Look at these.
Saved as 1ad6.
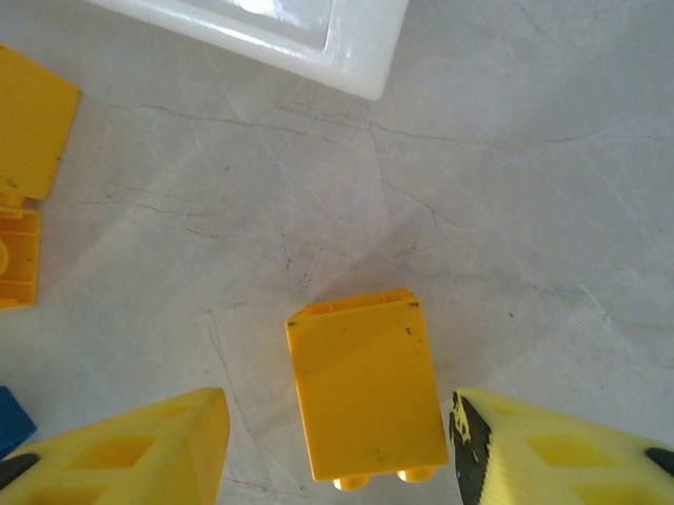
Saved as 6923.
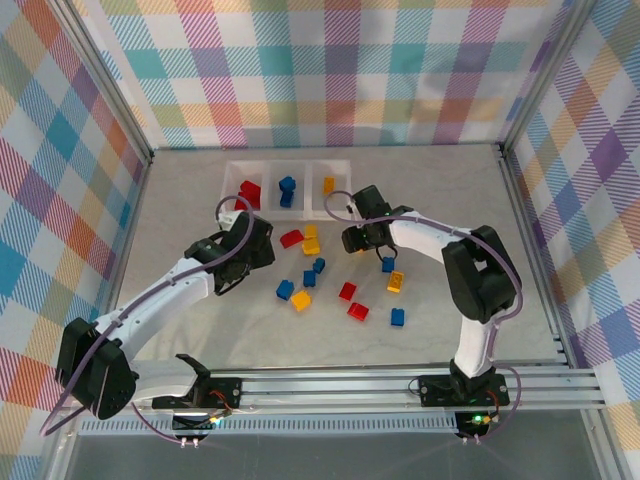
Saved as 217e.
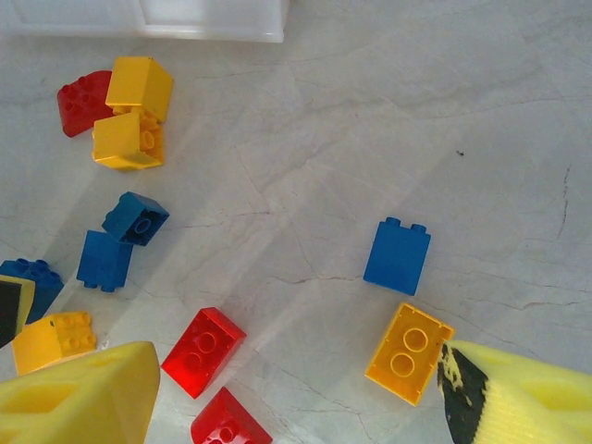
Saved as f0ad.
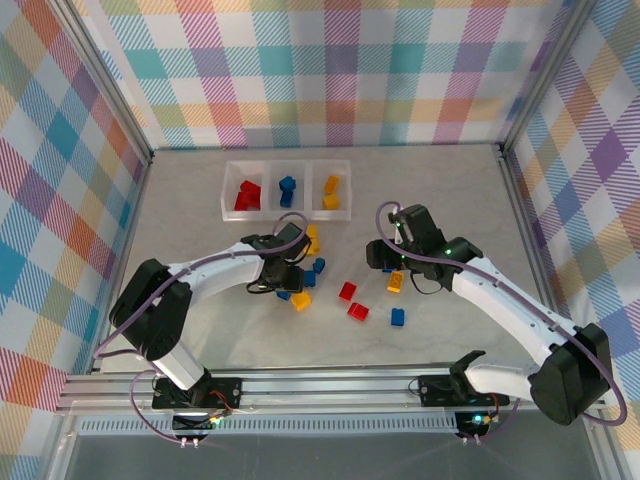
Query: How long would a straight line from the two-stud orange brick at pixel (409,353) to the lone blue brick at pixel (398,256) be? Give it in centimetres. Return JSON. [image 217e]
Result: {"result_cm": 5.6}
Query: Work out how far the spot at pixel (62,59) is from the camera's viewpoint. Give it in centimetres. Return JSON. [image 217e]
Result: {"result_cm": 32.9}
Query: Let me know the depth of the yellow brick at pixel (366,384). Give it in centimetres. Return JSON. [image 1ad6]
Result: {"result_cm": 9.4}
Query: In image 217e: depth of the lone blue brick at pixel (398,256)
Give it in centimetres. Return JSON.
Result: {"result_cm": 22.0}
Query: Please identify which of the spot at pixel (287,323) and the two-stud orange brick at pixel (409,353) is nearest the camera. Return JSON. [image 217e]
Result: {"result": "two-stud orange brick at pixel (409,353)"}
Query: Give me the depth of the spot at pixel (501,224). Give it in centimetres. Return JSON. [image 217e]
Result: {"result_cm": 22.3}
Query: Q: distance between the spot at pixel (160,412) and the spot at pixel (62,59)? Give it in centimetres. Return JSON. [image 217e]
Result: {"result_cm": 31.5}
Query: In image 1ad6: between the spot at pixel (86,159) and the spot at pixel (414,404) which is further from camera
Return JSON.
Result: {"result": "spot at pixel (86,159)"}
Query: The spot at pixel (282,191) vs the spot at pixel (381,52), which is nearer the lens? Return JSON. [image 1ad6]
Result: {"result": "spot at pixel (381,52)"}
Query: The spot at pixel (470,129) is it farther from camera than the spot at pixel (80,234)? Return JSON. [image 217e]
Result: {"result": false}
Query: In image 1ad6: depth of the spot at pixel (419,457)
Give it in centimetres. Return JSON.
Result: {"result_cm": 9.3}
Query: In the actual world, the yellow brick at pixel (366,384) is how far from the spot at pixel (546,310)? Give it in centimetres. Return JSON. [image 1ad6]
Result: {"result_cm": 6.2}
